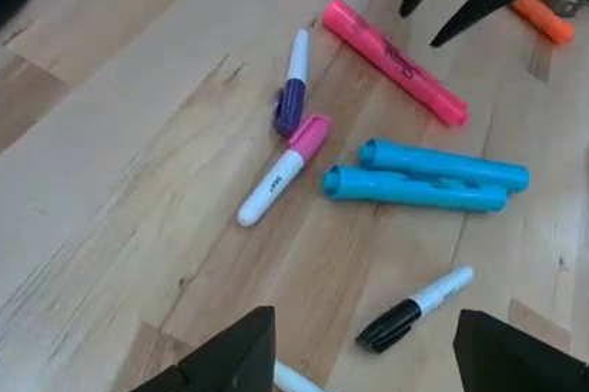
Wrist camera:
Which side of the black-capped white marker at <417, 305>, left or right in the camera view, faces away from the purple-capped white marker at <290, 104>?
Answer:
Right.
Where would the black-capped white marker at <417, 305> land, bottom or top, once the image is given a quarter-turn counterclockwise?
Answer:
Top.
